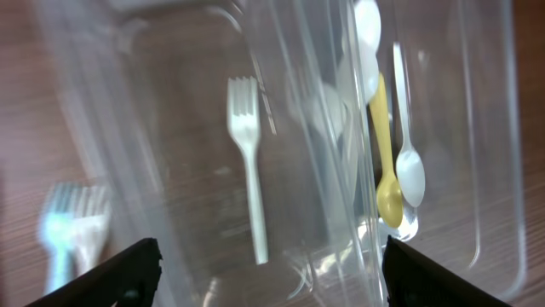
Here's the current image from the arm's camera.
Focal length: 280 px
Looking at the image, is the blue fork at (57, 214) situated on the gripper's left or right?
Left!
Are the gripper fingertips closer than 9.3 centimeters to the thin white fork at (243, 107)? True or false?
false
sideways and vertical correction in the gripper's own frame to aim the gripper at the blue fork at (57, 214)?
Go 168 millimeters left and 64 millimeters down.
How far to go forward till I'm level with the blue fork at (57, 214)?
100 millimeters or so.
